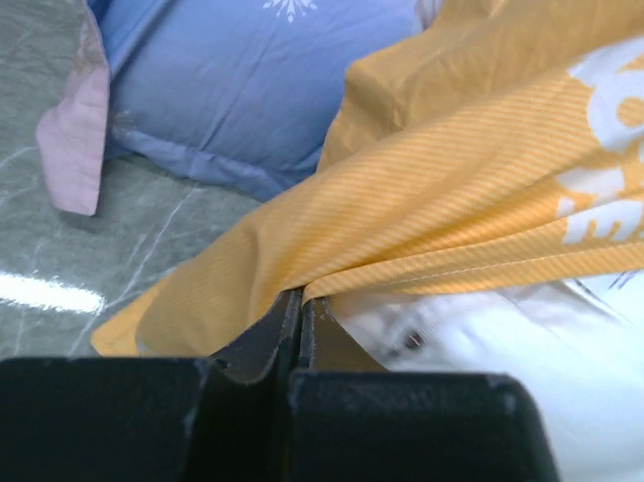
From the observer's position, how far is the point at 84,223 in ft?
1.184

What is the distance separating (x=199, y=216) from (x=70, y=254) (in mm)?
123

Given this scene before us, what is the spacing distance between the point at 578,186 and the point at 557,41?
2.37 inches

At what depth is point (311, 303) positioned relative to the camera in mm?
121

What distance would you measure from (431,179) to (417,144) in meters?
0.013

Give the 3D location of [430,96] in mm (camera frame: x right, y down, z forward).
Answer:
(46, -61, 167)

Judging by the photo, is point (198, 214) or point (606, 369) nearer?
point (606, 369)

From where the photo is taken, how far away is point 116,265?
0.364 m

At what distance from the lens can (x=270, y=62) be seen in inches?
12.86

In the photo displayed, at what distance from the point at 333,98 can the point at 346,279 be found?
263 mm

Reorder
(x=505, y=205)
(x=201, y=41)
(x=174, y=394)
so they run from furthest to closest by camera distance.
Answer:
1. (x=201, y=41)
2. (x=505, y=205)
3. (x=174, y=394)

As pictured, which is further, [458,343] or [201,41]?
[201,41]

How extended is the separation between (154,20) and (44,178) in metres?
0.173

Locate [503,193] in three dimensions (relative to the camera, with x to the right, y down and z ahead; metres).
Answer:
(0.056, -0.015, 0.123)

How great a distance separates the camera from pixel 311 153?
1.288 ft

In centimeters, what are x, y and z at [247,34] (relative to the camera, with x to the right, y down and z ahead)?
(-5.9, -16.4, 31.4)

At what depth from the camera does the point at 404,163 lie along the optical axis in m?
0.132

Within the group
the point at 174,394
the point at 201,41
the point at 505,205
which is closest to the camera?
the point at 174,394

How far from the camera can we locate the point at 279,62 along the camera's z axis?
0.328 m

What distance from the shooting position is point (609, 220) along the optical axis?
122 millimetres

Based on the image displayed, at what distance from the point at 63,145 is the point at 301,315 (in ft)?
0.984

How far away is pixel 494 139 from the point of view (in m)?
0.127

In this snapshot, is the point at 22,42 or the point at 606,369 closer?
the point at 606,369
